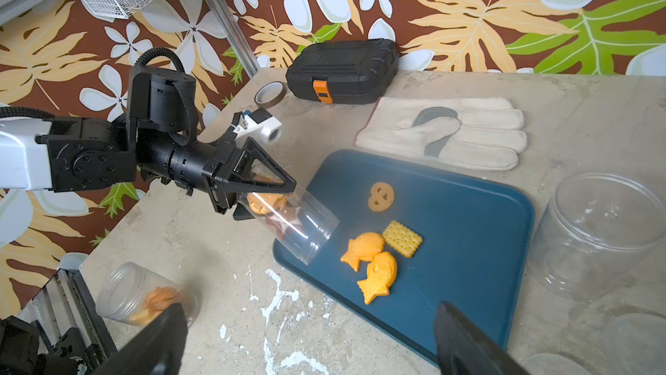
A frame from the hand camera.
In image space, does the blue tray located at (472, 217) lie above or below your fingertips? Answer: Above.
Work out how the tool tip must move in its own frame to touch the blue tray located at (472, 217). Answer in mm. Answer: Right 210 millimeters, then down 122 millimeters, then forward 221 millimeters.
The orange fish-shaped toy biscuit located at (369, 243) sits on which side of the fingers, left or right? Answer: Right.
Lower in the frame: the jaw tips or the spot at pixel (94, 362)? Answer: The spot at pixel (94, 362).
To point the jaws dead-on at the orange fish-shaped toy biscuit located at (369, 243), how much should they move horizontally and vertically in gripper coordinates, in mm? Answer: Right 80 millimeters, then down 161 millimeters.
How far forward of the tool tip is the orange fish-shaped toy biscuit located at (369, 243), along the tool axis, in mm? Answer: 218 millimeters.
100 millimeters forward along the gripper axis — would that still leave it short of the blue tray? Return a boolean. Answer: True
